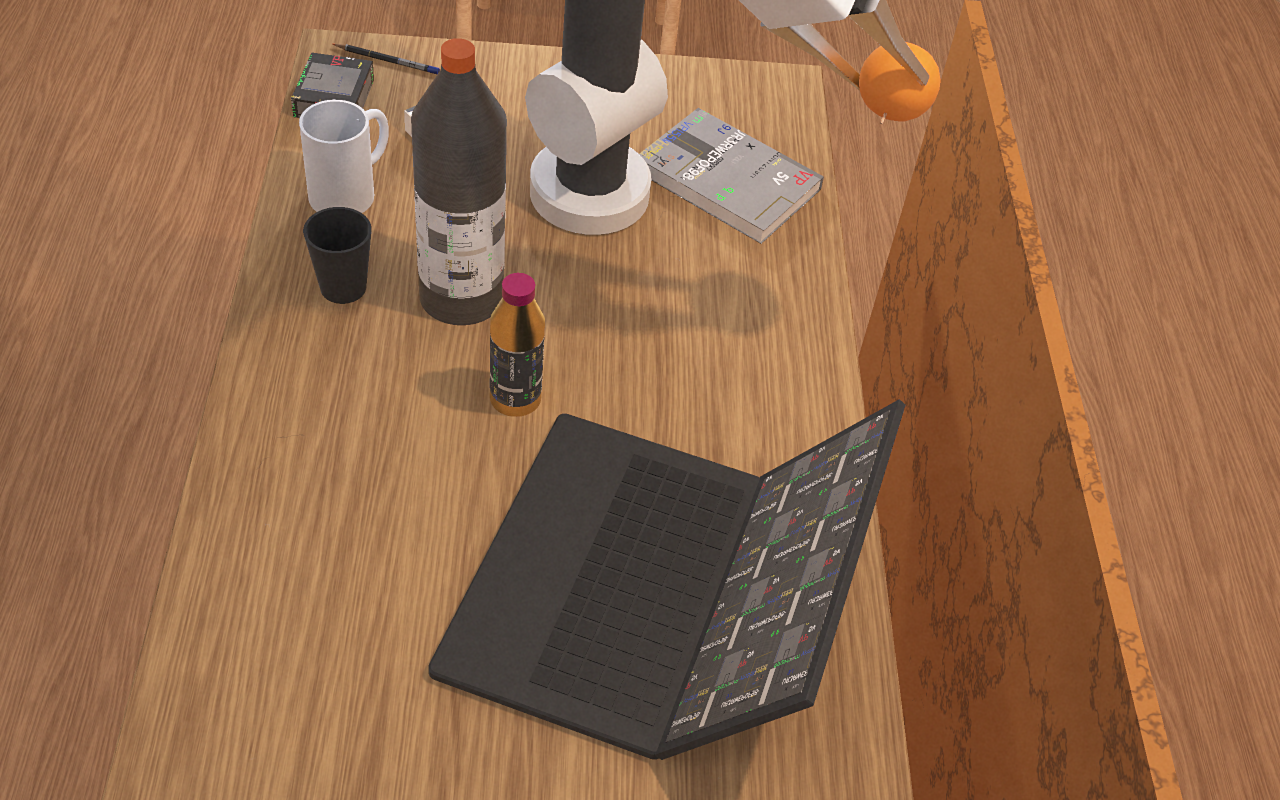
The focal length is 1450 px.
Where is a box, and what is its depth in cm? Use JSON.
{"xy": [332, 81], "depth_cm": 167.7}
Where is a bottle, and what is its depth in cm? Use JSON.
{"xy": [516, 348], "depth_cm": 133.8}
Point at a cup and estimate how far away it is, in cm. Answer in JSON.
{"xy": [344, 266], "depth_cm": 144.2}
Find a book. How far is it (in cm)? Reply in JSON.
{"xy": [730, 175], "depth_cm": 164.1}
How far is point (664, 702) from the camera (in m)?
1.213
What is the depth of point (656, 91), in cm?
151.5
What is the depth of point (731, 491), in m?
1.361
